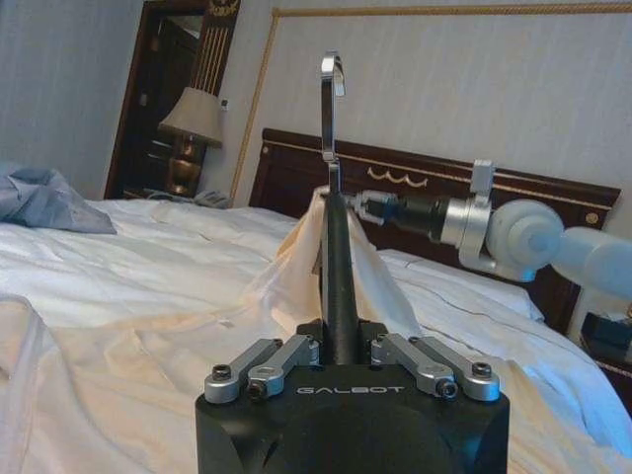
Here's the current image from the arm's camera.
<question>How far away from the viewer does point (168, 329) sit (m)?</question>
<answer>Roughly 0.53 m.</answer>
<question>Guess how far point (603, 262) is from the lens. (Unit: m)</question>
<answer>Roughly 0.47 m.</answer>
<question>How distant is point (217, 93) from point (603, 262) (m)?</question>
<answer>Roughly 2.89 m.</answer>
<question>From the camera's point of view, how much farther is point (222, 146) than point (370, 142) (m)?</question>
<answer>Roughly 0.59 m.</answer>
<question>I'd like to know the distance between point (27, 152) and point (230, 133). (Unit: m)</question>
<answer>Roughly 1.66 m.</answer>
